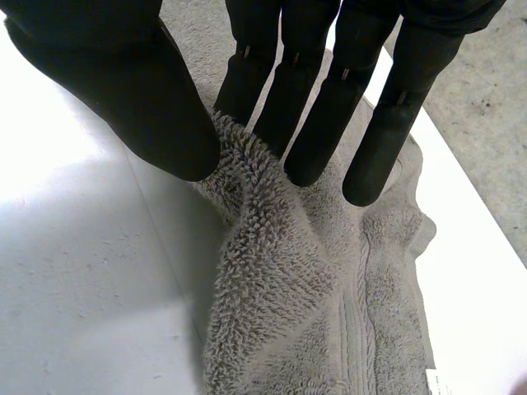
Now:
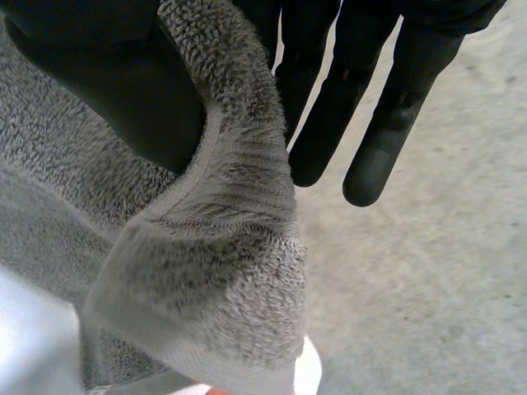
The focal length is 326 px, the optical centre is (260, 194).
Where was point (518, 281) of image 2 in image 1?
out of view
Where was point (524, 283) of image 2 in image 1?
out of view
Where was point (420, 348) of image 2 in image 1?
out of view
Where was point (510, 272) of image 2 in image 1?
out of view
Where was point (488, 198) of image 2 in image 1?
out of view
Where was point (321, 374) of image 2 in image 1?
out of view
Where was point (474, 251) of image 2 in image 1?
out of view
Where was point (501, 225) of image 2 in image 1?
out of view
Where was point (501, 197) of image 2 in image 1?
out of view
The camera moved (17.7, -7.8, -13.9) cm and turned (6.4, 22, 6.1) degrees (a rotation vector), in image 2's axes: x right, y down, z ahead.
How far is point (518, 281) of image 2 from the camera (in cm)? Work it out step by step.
Same point in image 1: out of view, so can't triangulate
Depth ≈ 56.9 cm
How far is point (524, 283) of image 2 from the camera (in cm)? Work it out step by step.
Same point in image 1: out of view, so can't triangulate
Depth ≈ 56.6 cm
